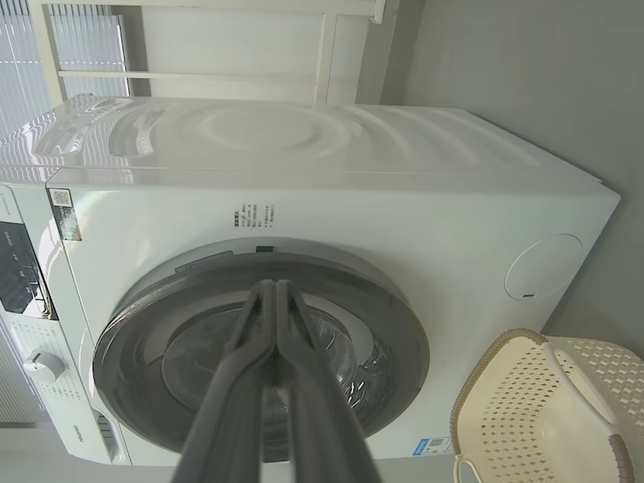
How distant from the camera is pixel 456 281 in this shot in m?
0.501

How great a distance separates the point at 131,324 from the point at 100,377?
11.5cm

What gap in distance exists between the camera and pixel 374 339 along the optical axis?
0.497 meters

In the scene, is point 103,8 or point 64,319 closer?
point 64,319

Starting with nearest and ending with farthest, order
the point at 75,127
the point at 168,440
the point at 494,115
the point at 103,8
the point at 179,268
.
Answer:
the point at 179,268 → the point at 75,127 → the point at 168,440 → the point at 494,115 → the point at 103,8

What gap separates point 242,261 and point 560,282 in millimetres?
417

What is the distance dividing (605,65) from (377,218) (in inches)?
14.17

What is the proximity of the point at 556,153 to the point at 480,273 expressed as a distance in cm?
23.6

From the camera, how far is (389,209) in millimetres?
426

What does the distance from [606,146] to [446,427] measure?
50.6cm

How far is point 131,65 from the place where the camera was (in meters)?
0.963

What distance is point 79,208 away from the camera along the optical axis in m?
0.364

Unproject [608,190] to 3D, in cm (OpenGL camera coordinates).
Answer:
(33.0, 5.9, -47.5)

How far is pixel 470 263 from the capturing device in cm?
48.7

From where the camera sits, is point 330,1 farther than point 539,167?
Yes

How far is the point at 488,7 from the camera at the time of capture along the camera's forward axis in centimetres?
73.7

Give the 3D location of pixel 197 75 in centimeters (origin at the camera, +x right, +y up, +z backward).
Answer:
(-35.4, 47.5, -100.4)

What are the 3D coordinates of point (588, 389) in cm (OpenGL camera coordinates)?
(26.5, -14.9, -41.3)

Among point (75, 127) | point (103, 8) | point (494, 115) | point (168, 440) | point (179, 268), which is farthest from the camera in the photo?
point (103, 8)

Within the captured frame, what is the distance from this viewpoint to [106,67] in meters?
0.951

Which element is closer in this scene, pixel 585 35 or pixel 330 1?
pixel 585 35

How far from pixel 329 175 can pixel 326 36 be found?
28.62 inches

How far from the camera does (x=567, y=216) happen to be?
46.9 cm
